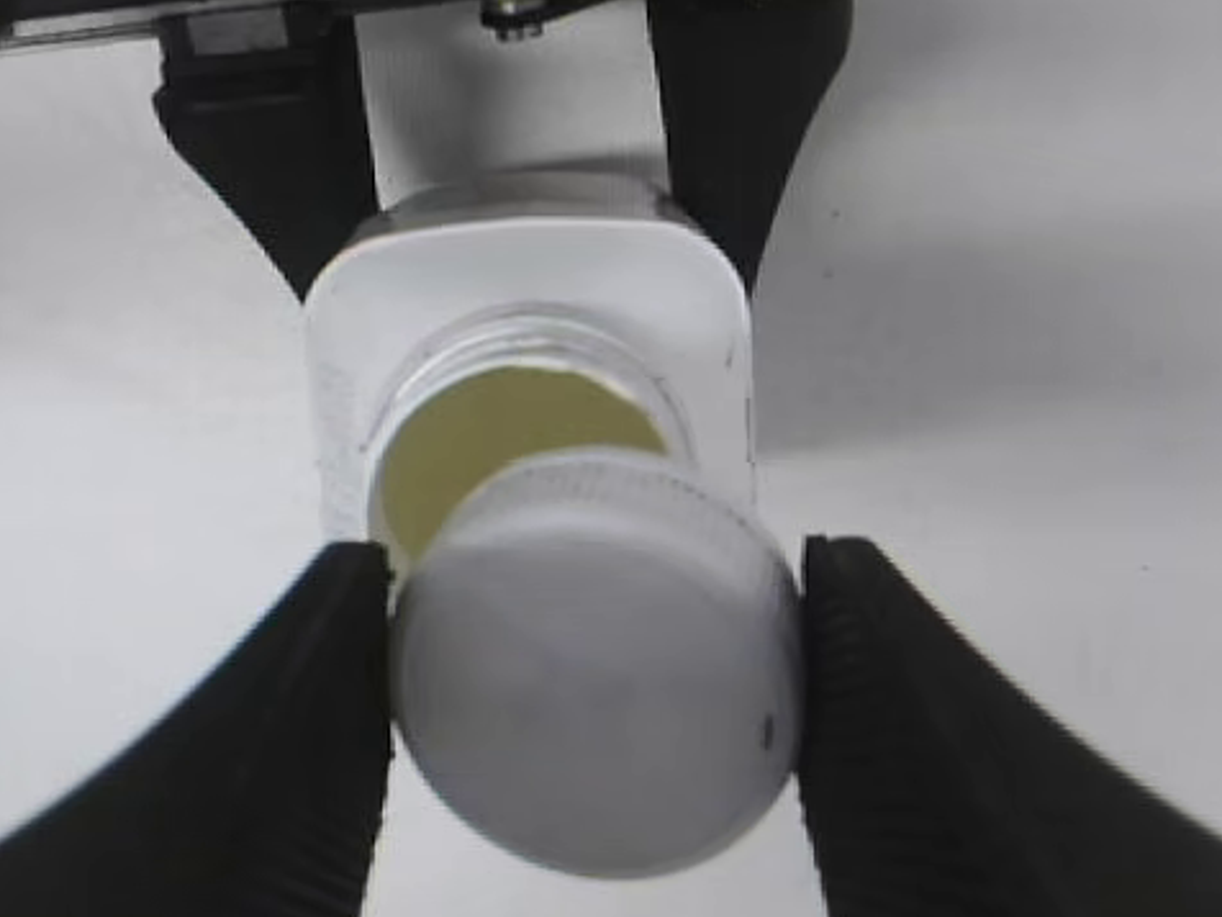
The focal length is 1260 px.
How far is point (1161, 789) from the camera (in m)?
0.258
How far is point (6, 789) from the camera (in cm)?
26.4
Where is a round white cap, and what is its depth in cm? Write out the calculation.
Pixel: (596, 628)
Edges: (598, 450), (598, 877)
Size in the image = 877 − 450 = 427 px
Actual size ≈ 3.8 cm
Depth = focal length × actual size ÷ size in the image = 1260 × 3.8 ÷ 427 = 11.2 cm
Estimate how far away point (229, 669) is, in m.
0.094
